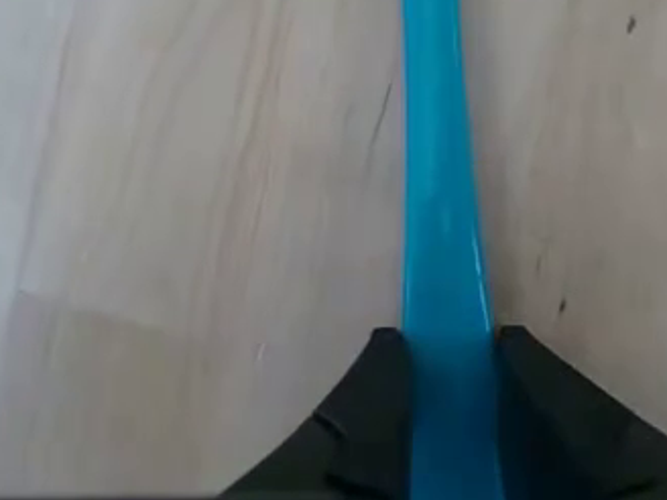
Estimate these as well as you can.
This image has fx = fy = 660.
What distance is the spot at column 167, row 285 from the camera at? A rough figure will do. 0.09 m
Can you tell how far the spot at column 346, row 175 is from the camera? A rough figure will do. 0.09 m
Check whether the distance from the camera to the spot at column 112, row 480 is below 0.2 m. yes
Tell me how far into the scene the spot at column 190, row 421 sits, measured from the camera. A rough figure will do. 0.09 m
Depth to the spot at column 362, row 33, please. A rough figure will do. 0.08 m
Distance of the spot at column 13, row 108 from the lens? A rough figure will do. 0.10 m
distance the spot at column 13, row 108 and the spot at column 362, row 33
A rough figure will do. 0.05 m
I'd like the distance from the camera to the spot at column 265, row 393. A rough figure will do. 0.09 m
